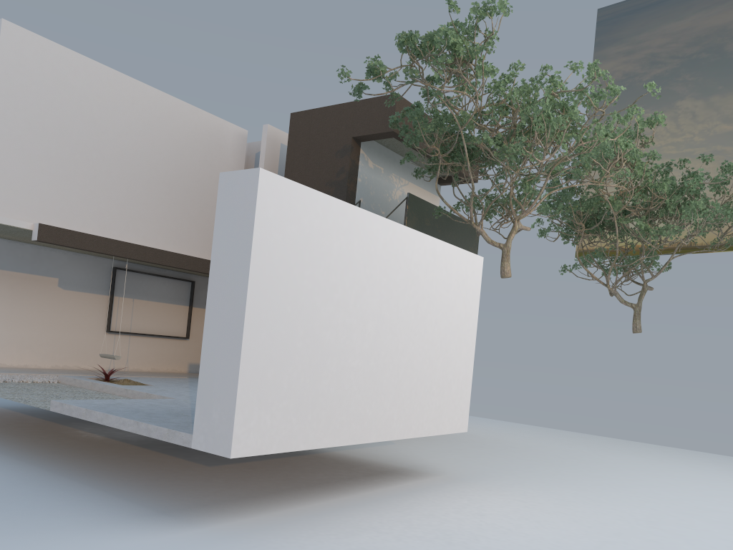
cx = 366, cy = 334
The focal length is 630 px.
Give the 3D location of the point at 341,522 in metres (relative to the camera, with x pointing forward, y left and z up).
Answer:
(5.85, 0.24, -1.74)

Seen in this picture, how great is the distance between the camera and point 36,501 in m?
5.57

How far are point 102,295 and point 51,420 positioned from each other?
3048 mm

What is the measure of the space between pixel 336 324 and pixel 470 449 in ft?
20.1

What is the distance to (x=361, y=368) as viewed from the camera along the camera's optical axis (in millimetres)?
6425

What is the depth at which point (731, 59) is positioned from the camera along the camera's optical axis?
19.0m

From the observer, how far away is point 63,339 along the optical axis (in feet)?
38.4

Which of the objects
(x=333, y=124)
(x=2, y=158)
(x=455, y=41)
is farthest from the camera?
(x=333, y=124)

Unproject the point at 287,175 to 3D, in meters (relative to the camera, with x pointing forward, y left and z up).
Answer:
(13.50, 1.69, 3.39)

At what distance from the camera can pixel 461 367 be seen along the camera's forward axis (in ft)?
26.9

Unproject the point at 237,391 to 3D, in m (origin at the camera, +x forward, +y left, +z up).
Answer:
(5.08, 1.04, -0.45)

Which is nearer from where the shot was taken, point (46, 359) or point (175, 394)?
point (175, 394)

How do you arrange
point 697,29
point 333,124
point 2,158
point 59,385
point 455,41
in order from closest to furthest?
point 455,41
point 59,385
point 2,158
point 333,124
point 697,29

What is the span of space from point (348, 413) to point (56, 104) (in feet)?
29.0

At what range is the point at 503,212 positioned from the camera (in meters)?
11.5

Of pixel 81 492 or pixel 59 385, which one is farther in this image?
pixel 59 385

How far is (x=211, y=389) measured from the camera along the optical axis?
17.3 ft

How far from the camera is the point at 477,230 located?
10.5 meters

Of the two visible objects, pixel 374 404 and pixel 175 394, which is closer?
pixel 374 404

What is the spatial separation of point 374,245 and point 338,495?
273 centimetres

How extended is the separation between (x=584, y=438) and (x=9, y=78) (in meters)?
13.7

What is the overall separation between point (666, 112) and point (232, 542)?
20.7 m

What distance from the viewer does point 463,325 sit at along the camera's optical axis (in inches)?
322
